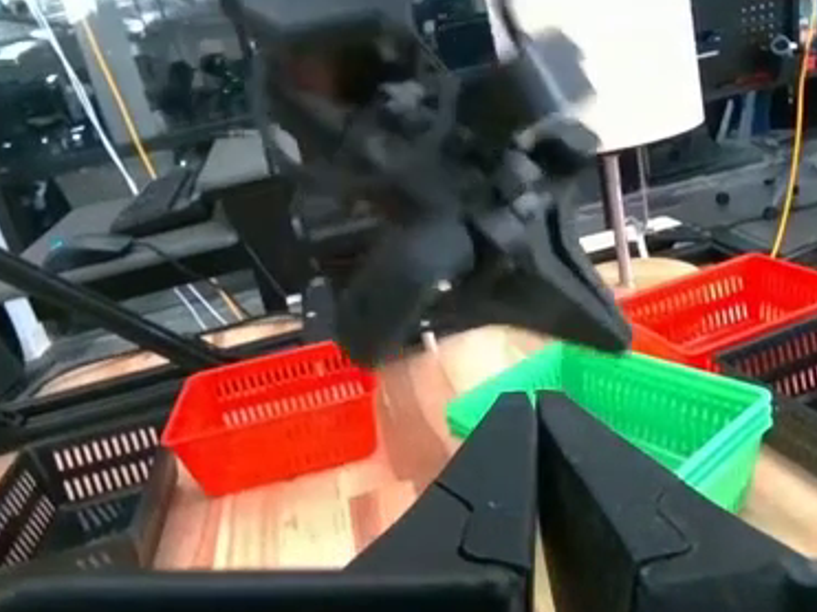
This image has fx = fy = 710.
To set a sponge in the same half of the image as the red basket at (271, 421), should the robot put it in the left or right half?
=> Left
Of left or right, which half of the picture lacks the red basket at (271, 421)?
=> Right
